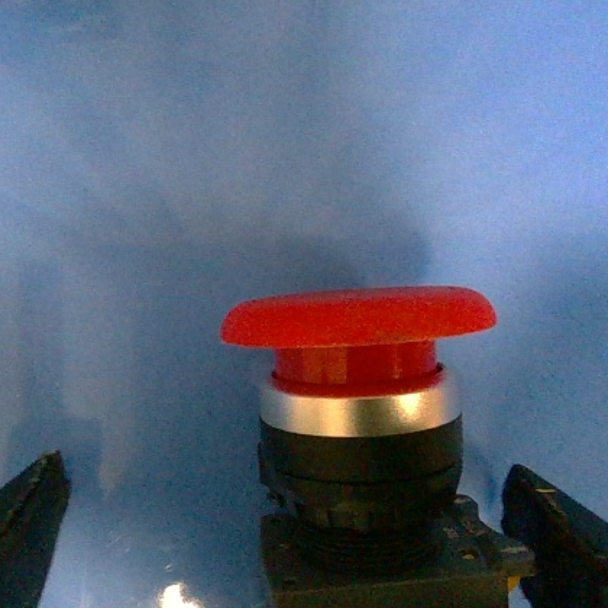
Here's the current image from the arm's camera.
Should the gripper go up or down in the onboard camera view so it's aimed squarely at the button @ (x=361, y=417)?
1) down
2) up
2
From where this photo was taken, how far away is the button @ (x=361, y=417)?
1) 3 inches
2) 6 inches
1
